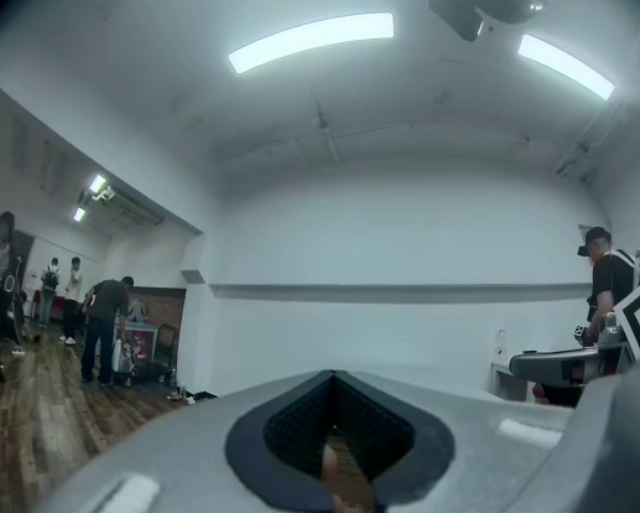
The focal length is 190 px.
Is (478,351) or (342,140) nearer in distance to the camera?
(478,351)

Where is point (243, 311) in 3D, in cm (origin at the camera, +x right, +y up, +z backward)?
(-88.4, -61.6, -199.3)

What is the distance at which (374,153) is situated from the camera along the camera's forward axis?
198.3 centimetres

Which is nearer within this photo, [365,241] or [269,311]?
[365,241]

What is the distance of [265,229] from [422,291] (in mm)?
1777

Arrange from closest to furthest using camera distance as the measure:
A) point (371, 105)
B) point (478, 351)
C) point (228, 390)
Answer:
point (478, 351), point (371, 105), point (228, 390)

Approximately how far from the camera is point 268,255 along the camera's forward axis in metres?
1.972

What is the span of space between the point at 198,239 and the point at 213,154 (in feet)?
3.919

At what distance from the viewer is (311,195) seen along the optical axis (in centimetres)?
210.3

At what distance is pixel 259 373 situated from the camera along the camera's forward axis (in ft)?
5.495

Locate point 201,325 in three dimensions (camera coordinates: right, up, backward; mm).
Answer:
(-1416, -779, -1914)

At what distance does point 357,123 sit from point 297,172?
0.947m

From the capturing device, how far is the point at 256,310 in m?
1.946

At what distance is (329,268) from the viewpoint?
171.5 centimetres

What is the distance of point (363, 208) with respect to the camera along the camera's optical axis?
6.056 ft

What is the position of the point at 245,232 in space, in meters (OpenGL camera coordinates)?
(-0.899, 0.302, -2.200)

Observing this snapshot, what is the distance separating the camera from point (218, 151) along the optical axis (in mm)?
2330

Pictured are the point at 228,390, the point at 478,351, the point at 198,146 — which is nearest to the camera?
the point at 478,351

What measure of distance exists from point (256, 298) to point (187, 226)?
1.246m

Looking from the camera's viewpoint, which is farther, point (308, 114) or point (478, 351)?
point (308, 114)

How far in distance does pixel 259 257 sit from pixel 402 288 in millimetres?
1501

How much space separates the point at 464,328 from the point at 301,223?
1897mm

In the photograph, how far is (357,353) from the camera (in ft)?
4.914
